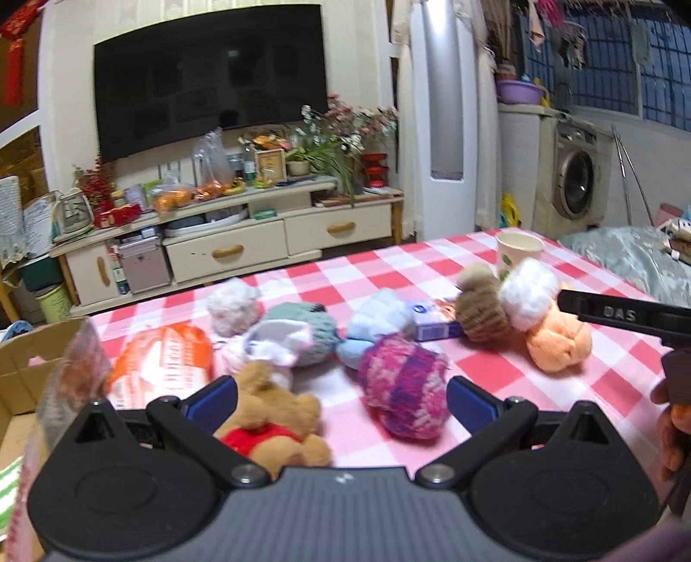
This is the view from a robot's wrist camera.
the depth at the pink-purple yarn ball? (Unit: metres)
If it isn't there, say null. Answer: 0.216 m.
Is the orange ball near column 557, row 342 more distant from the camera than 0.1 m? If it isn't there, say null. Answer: Yes.
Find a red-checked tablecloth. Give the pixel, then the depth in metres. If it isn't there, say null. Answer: column 484, row 368, 0.290 m
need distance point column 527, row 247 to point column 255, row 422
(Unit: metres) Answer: 0.398 m.
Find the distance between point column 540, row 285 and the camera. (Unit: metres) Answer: 0.263 m.
